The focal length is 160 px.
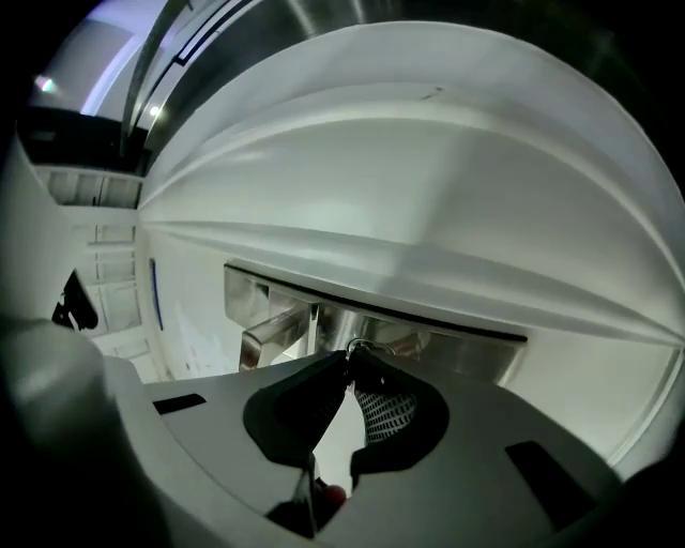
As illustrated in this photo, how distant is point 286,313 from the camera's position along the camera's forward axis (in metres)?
0.14

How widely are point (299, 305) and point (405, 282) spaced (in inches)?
3.56

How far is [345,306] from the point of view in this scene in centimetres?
12.9

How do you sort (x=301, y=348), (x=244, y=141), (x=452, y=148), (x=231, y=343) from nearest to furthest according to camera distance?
1. (x=452, y=148)
2. (x=244, y=141)
3. (x=301, y=348)
4. (x=231, y=343)

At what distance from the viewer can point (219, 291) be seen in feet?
0.64

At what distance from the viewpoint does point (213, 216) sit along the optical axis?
12.9 cm

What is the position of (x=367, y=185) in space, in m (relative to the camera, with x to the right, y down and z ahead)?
(0.012, -0.048, 0.082)

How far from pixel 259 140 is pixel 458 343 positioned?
20.8 centimetres

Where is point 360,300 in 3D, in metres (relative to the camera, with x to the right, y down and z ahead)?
(0.012, 0.023, 0.132)

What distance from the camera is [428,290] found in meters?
0.09

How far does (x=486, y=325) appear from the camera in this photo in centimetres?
10.0

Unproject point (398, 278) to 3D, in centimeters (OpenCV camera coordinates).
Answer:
(3.1, 0.4, 9.2)

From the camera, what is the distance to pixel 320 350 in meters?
0.14

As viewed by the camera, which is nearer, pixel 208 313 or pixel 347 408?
pixel 347 408

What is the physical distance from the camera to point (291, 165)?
0.09m

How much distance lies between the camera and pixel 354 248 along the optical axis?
0.10m

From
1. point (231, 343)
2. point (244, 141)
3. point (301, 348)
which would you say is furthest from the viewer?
point (231, 343)

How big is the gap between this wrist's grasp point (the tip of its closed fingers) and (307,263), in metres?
0.06

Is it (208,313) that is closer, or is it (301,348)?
(301,348)

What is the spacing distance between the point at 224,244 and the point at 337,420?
233mm

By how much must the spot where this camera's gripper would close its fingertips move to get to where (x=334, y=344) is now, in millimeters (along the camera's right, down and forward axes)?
(-3, 8, 26)

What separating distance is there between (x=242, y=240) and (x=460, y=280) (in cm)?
16.3

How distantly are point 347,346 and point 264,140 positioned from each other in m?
0.17

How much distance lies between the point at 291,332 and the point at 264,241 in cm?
7.8

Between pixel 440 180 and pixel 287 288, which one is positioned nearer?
pixel 440 180

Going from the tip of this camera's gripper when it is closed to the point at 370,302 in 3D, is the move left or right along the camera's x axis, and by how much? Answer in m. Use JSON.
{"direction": "right", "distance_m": 0.027}

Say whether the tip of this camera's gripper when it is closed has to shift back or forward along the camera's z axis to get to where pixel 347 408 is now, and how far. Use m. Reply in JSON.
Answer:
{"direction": "forward", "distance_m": 0.041}
